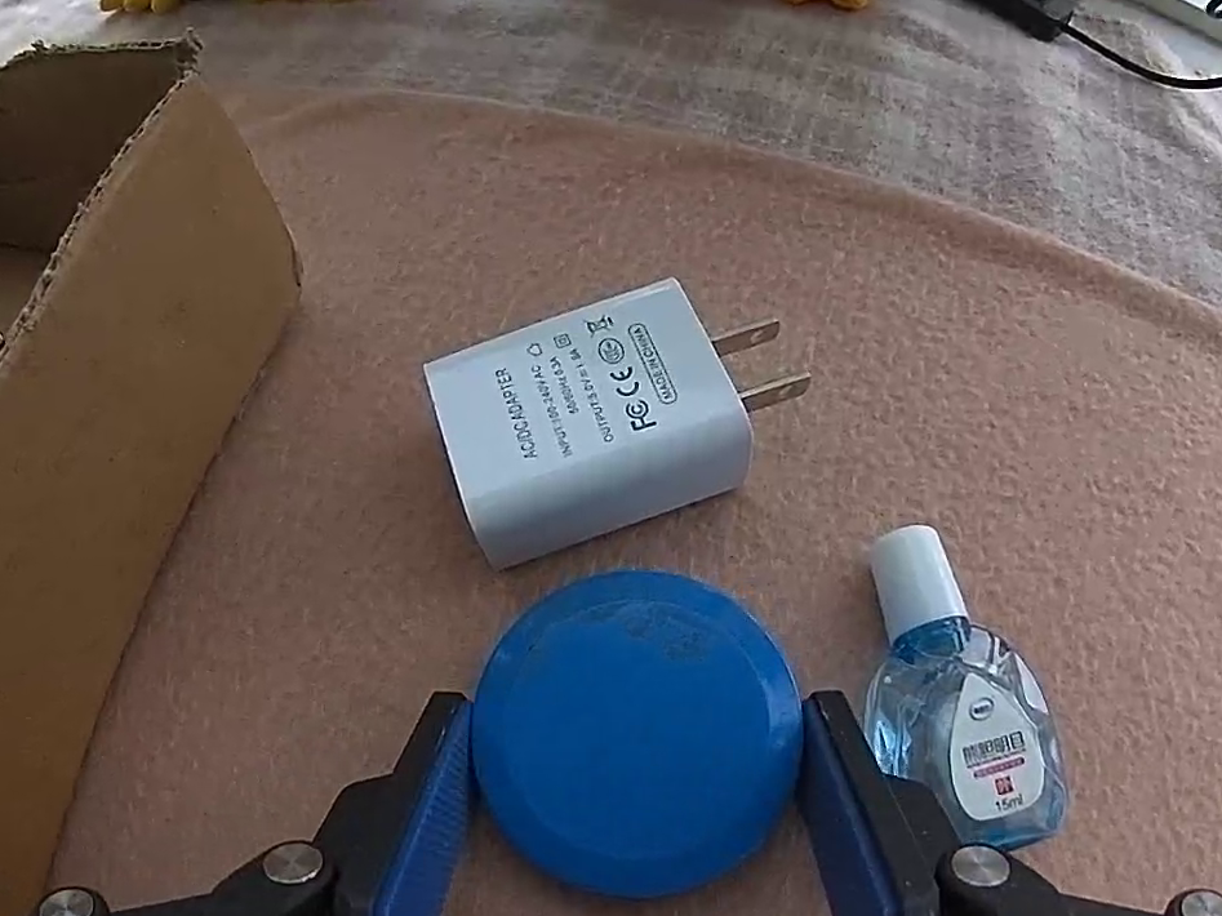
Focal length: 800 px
### Splitting the picture with one vertical line so the blue eye-drop bottle at (955, 714) and the white charger plug land on different sides, which side gets the white charger plug: right or left? Format: JSON
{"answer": "left"}

### After img = np.flipud(img), which side of the white charger plug is the blue eye-drop bottle at (955, 714) on, left or right? Format: JSON
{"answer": "right"}

